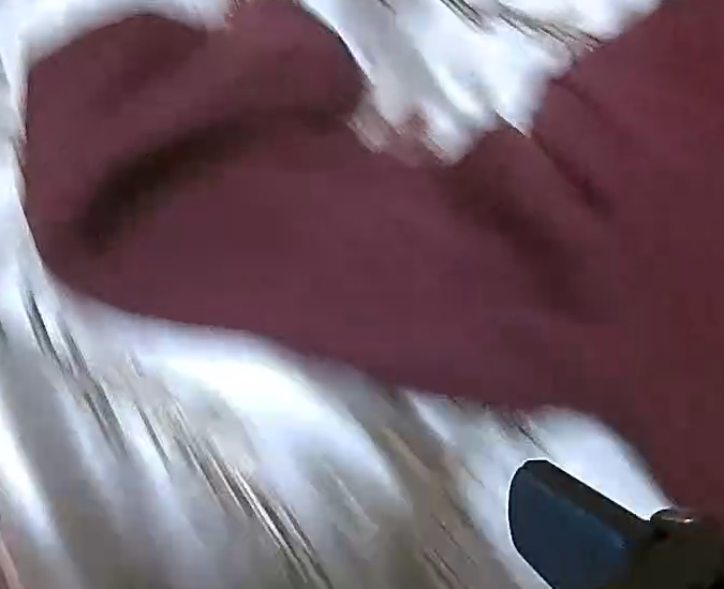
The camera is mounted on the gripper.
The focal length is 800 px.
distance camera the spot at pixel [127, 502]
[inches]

Somewhere near 9.9 in.

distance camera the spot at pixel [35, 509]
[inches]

Somewhere near 9.1 in.

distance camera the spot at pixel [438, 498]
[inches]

Somewhere near 10.4 in.

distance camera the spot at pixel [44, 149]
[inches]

Somewhere near 11.8 in.

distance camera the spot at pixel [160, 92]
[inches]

Somewhere near 12.8 in.

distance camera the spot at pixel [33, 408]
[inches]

Somewhere near 10.2 in.

